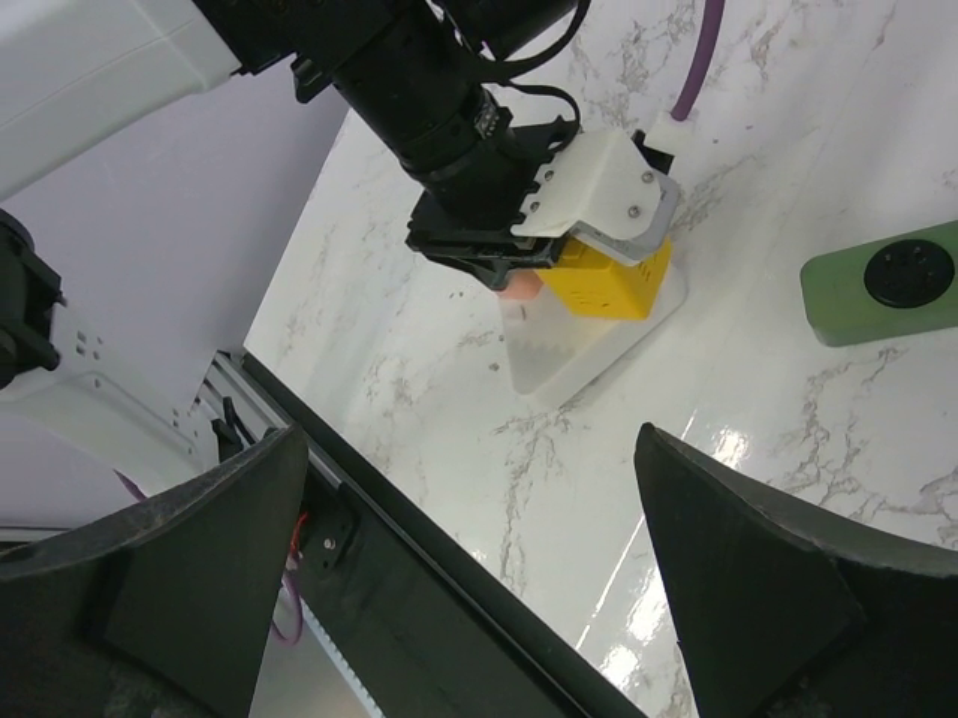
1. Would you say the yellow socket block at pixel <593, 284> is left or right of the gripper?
Confirmed: right.
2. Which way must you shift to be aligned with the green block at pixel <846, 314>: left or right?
Easy: right.
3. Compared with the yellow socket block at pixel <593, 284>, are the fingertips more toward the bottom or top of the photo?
The fingertips are closer to the bottom edge than the yellow socket block at pixel <593, 284>.
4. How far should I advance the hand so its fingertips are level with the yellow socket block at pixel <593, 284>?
7.1 in ahead.
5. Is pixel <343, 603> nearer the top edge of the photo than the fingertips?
No.
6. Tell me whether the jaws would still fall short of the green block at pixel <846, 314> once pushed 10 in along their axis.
no
